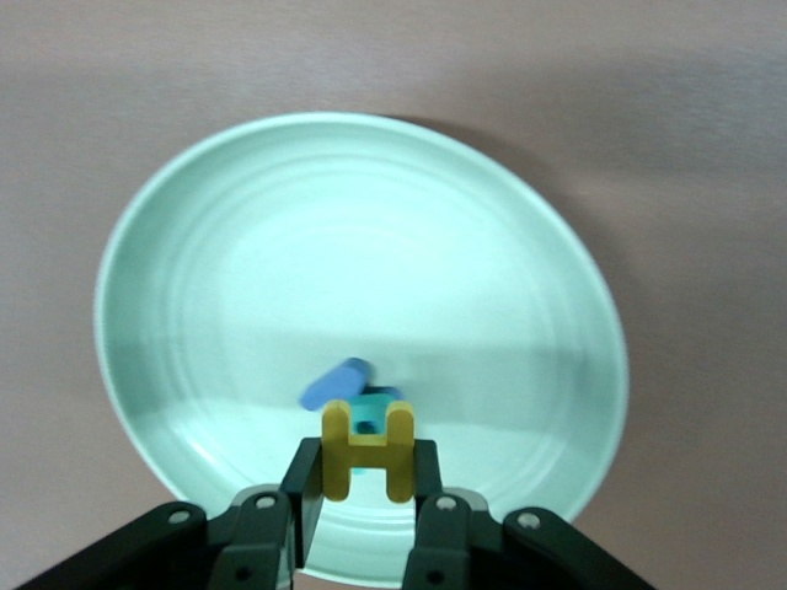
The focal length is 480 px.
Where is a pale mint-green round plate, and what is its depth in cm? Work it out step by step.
Position in the image: (310, 240)
Opposite edges: (96, 311), (617, 318)
Apparent size = sqrt((617 - 96)^2 + (318 - 311)^2) = 521 px
Actual size ≈ 18.8 cm
Distance from the camera = focal length * actual size / apparent size = 480 * 18.8 / 521 = 17.3 cm
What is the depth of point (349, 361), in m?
0.195
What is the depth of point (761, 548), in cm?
20.5
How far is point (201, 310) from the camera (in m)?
0.197
